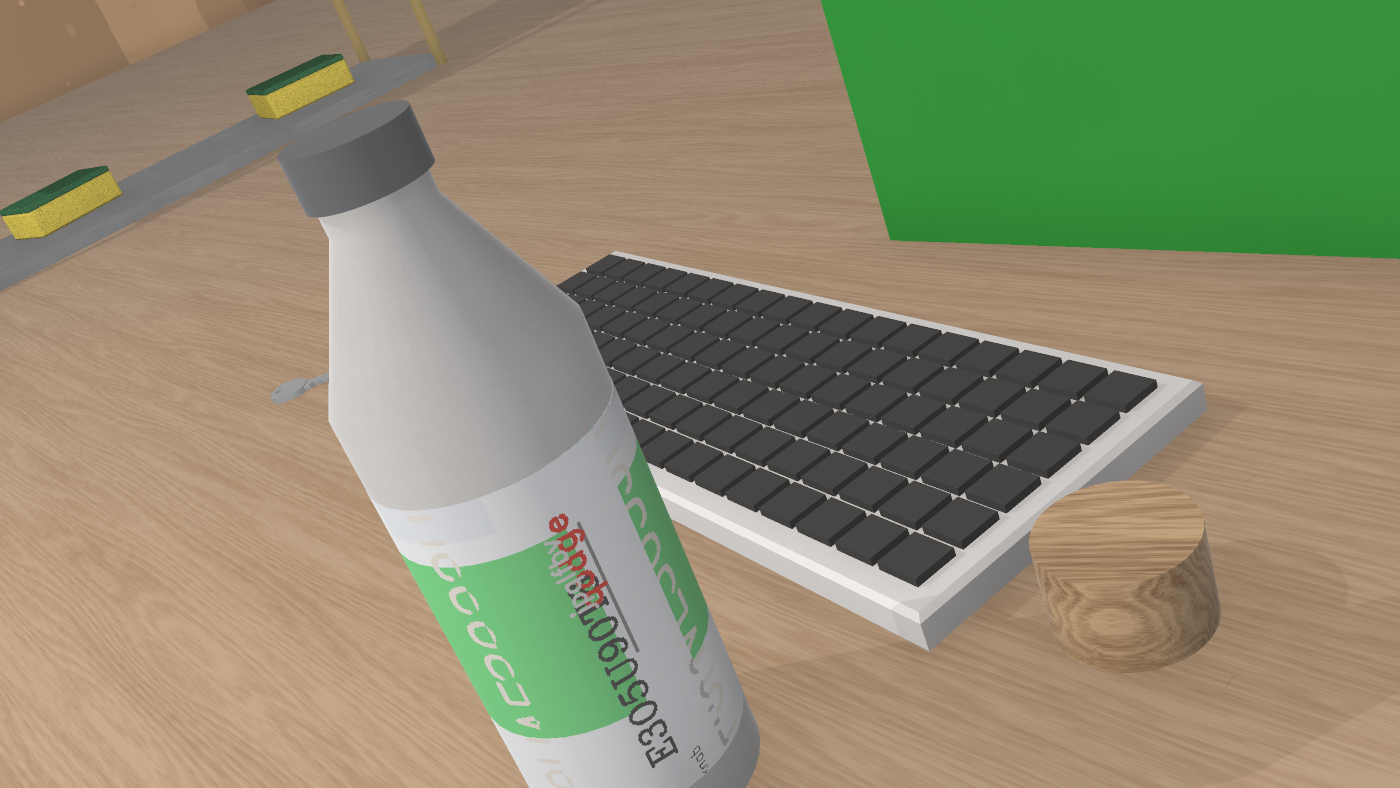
Give your best guess for how wide the cylinder at column 1126, row 576 is. Answer in metres. Answer: 0.042
What distance separates the bottle at column 513, row 479 from the camera, in metres? Answer: 0.277
Compute the norm of the vector from the bottle at column 513, row 479 to the keyboard at column 863, row 434. Answer in metres. Answer: 0.186
The key at column 296, row 388 — depth, in metres? Answer: 0.700
